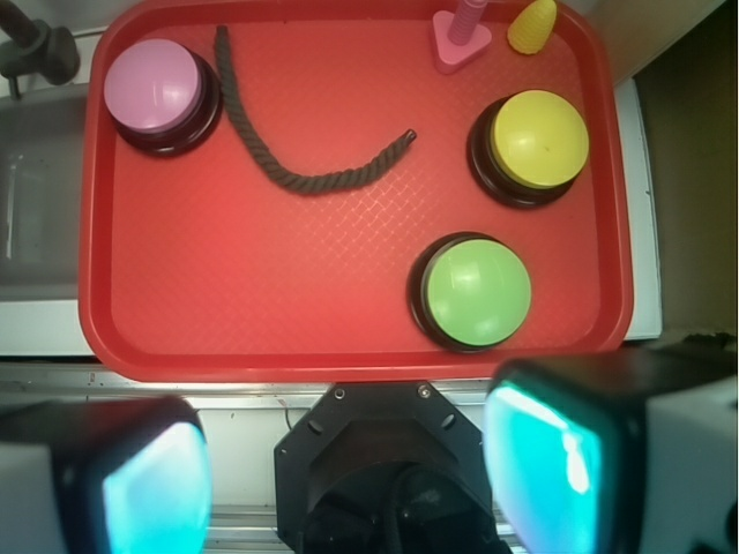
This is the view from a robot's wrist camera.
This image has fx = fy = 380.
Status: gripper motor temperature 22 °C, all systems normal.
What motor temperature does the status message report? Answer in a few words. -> 22 °C
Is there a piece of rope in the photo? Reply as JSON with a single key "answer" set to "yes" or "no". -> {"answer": "yes"}
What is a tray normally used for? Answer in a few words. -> Carrying or holding items
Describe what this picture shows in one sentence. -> A robot gripper's view looks down on a red tray holding pink, yellow and green push buttons, a dark piece of rope, a pink triangular piece with a post and a small yellow object.
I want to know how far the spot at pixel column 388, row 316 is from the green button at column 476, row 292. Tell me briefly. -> It comes to 6.7 cm.
